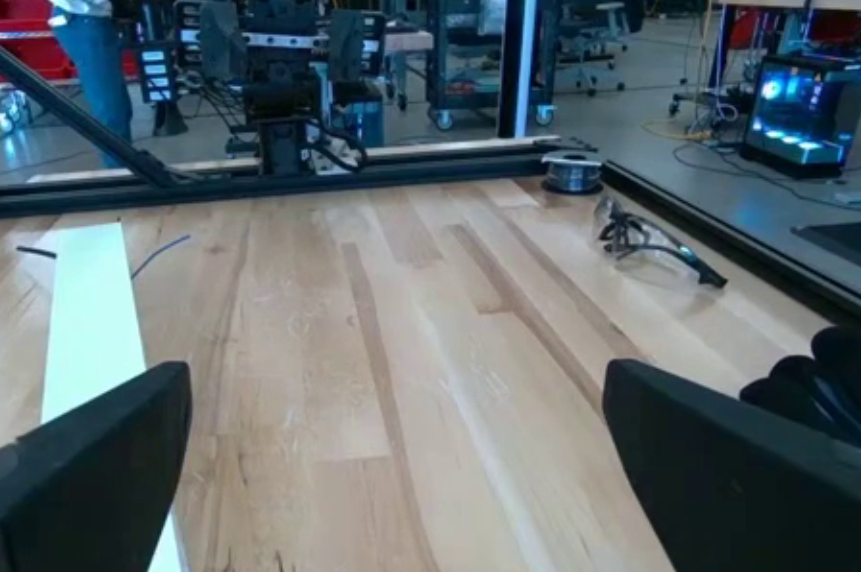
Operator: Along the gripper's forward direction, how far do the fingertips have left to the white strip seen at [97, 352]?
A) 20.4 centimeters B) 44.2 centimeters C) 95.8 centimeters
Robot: A) 20.4 centimeters
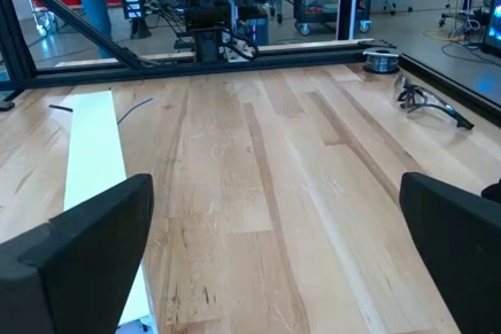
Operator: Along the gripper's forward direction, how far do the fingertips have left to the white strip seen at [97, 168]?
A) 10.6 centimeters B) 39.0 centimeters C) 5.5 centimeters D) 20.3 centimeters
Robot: D) 20.3 centimeters
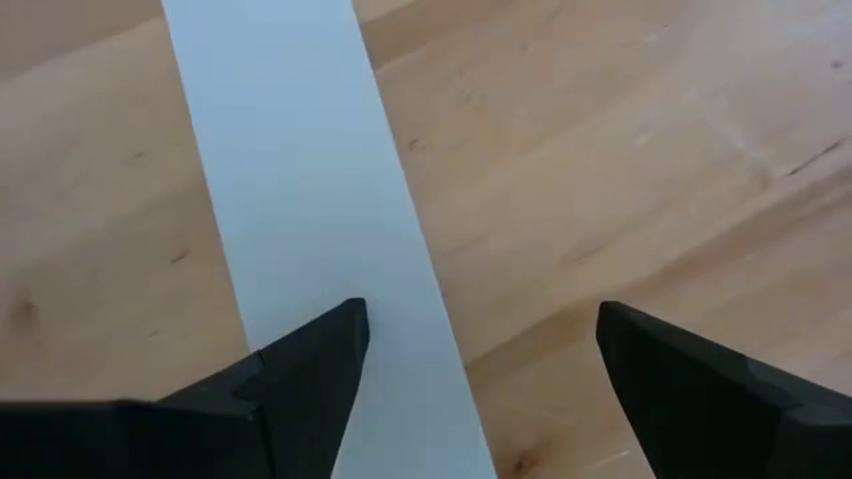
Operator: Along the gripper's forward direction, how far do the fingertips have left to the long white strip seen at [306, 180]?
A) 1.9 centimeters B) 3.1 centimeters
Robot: A) 1.9 centimeters
